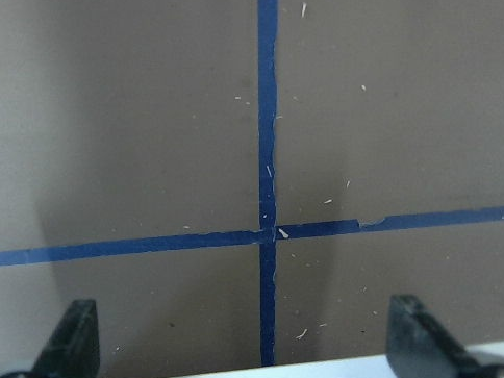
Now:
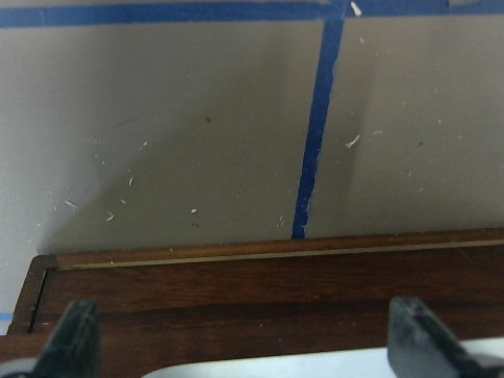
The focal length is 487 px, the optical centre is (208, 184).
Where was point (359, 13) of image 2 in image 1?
[287, 236]
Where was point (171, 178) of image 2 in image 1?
[143, 376]
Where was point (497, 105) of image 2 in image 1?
[421, 296]
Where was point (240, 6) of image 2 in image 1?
[188, 238]
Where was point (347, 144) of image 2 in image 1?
[297, 336]
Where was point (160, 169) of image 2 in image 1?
[132, 368]
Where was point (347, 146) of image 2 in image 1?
[297, 338]
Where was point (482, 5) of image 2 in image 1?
[387, 223]
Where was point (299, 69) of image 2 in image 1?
[244, 280]
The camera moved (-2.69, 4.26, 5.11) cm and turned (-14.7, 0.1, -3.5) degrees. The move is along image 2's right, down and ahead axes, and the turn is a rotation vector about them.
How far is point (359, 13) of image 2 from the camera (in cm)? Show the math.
In image 1: (287, 236)
Lens distortion: small
Without the rotation = (287, 236) rotated by (14.7, -0.1, 3.5) degrees = (287, 115)
Disparity in y = 115 - 13 = 102 px
Pixels from centre = 115 - 184 = -69 px
Depth = (focal length * move down - pixels from centre * move ahead) / disparity = (487 * 4.26 - (-69) * 5.11) / 102 = (2074.62 - (-352.59)) / 102 = 2427.21 / 102 = 23.8 cm
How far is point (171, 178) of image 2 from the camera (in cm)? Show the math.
In image 1: (143, 376)
Lens distortion: small
Without the rotation = (143, 376) rotated by (14.7, -0.1, 3.5) degrees = (139, 238)
Disparity in y = 238 - 178 = 60 px
Pixels from centre = 238 - 184 = 54 px
Depth = (focal length * move down - pixels from centre * move ahead) / disparity = (487 * 4.26 - 54 * 5.11) / 60 = (2074.62 - 275.94) / 60 = 1798.68 / 60 = 30.0 cm
